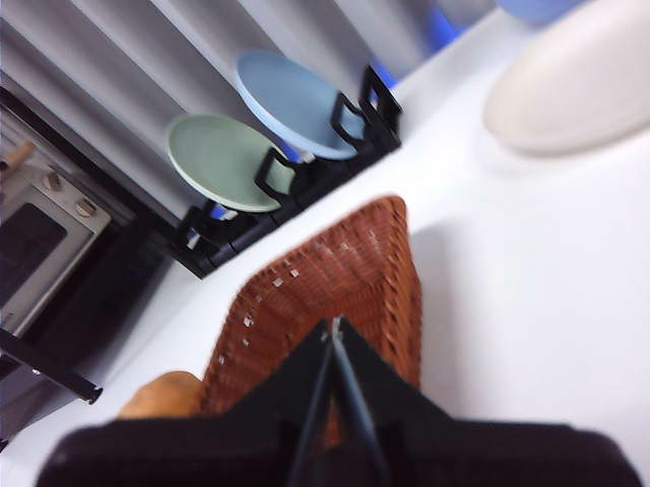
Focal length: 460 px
Say whether the white plate located at (574, 85) is left of the gripper.
A. No B. Yes
A

Would you say the basket located at (325, 294) is less than 20 cm from the gripper's fingertips?
A. Yes B. No
B

In the direction the gripper is pointing, how far off is the white plate located at (574, 85)?
A. 16 cm B. 33 cm
B

